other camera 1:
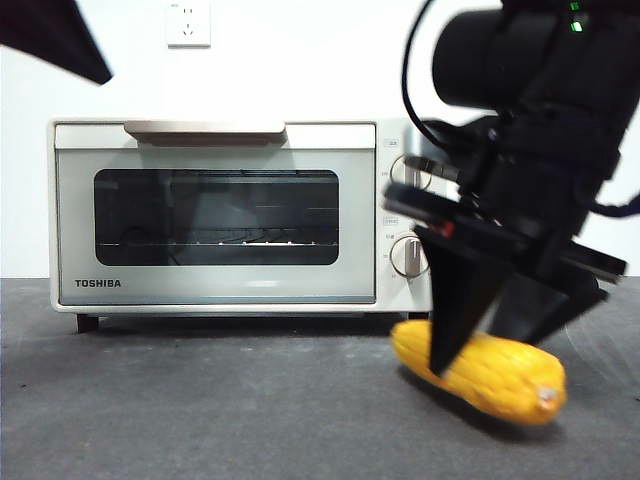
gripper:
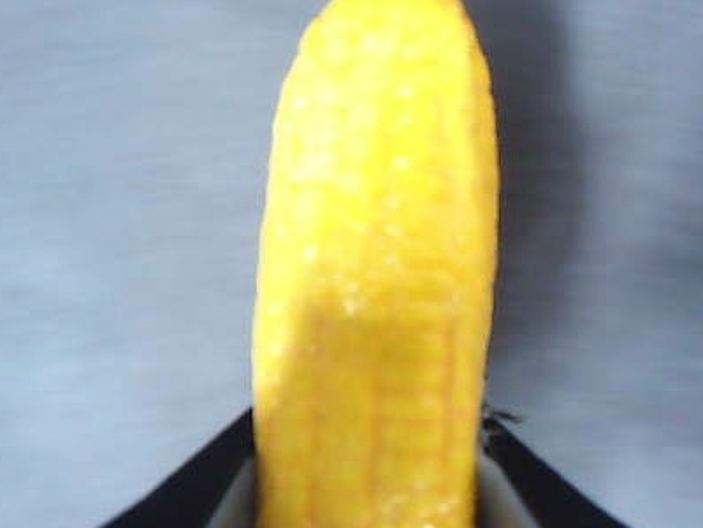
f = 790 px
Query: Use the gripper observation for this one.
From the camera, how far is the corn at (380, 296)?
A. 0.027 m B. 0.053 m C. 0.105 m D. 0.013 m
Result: C.
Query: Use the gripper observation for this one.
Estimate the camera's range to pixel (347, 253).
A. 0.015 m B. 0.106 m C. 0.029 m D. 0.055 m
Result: B.
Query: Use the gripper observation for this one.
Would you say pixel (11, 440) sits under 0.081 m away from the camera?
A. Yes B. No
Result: B.
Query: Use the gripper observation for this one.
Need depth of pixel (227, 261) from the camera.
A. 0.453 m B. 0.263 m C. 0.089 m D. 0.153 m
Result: D.
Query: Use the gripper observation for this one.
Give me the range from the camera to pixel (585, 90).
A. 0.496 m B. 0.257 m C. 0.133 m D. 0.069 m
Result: C.
